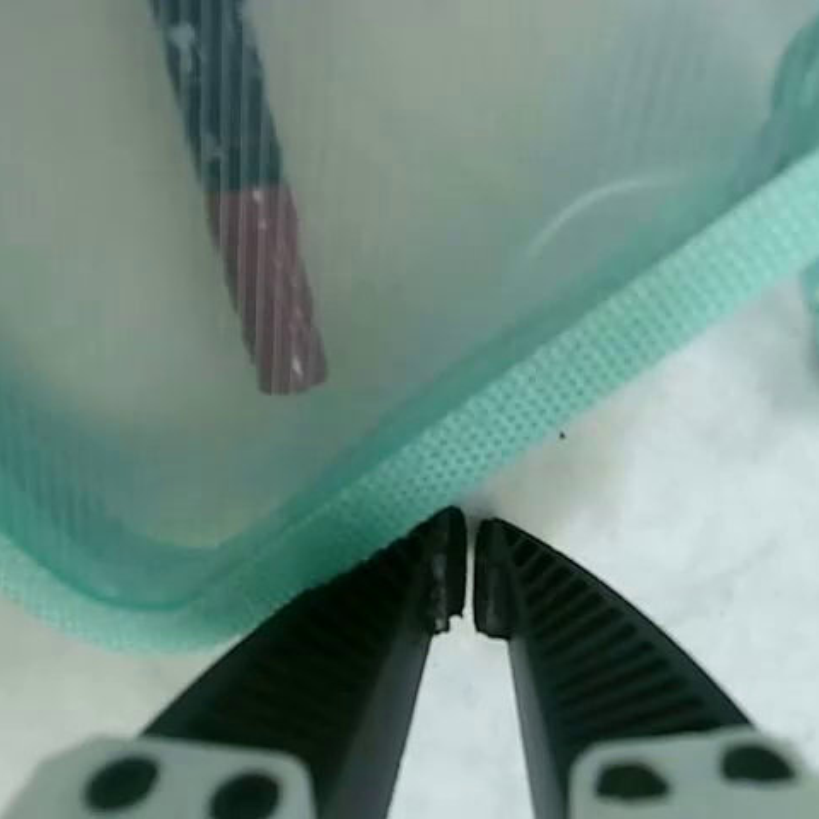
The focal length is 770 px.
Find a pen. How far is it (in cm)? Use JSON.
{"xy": [239, 188], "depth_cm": 10.0}
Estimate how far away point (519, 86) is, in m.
0.107
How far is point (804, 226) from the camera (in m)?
0.089
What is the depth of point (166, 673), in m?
0.138
